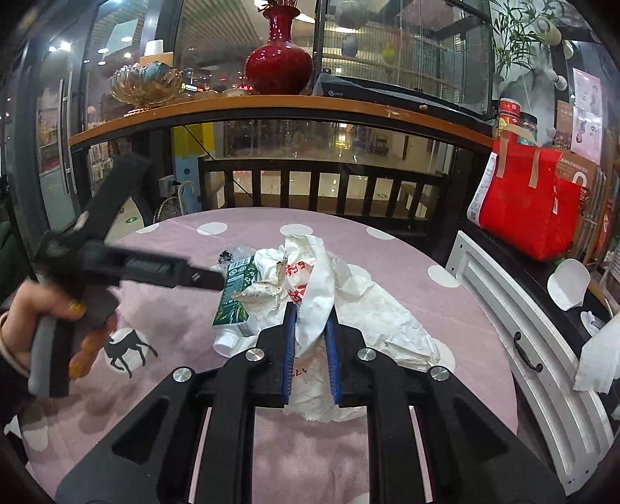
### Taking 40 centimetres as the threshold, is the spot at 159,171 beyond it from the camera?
yes

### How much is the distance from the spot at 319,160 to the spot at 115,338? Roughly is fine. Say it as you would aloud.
one hundred four centimetres

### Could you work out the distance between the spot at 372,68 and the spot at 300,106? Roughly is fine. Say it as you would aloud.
forty-four centimetres

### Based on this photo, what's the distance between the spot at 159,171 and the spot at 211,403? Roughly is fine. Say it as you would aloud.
one hundred twelve centimetres

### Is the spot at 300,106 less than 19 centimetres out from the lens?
no

